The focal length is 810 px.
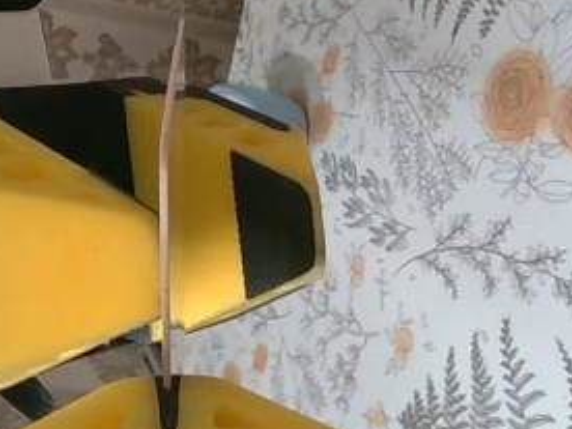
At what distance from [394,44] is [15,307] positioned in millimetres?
357

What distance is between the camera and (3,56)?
18.8 centimetres

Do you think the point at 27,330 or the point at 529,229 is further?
the point at 529,229

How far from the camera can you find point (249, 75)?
632mm

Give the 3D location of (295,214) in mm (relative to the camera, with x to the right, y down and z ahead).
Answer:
(1, 0, 147)

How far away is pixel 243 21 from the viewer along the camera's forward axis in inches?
25.96

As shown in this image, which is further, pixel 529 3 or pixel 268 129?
pixel 529 3

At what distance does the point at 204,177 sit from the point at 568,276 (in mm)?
208

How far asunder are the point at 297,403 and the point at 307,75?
0.675 ft

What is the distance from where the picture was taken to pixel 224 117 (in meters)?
0.17

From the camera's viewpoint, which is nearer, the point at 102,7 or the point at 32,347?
the point at 32,347

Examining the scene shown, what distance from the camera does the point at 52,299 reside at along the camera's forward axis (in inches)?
4.75

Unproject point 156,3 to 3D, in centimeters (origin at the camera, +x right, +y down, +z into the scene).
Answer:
(-11.5, -18.9, 70.2)

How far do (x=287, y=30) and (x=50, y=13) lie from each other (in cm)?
22.7

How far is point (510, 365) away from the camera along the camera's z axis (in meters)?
0.35

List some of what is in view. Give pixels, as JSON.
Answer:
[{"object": "card", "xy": [164, 216]}]

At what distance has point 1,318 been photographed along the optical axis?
120 millimetres

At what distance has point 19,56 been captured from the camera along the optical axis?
191 millimetres
